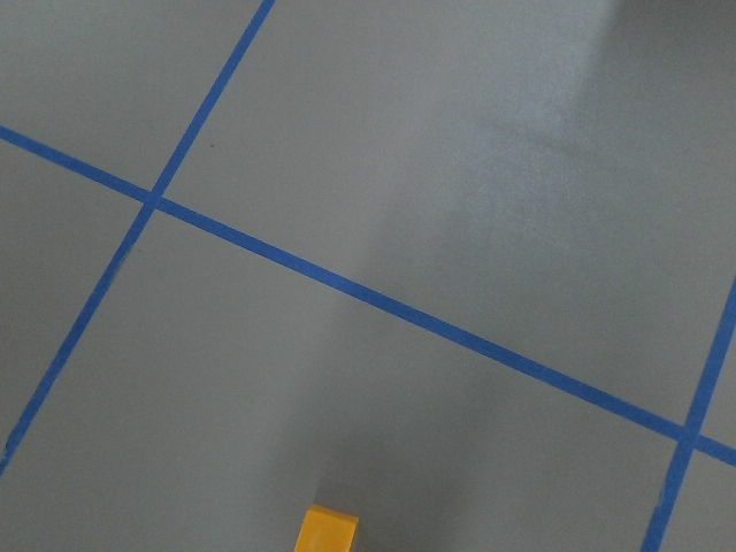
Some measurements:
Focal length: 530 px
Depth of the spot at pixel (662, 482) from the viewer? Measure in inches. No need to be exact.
around 13 in

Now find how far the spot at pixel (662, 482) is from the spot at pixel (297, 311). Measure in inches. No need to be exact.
around 10 in

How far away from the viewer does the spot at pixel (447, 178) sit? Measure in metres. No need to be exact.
around 0.38 m

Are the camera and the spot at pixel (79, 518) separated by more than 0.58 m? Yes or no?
no

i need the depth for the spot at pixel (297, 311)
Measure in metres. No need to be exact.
around 0.37 m

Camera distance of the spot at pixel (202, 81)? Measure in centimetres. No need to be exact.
around 42 cm

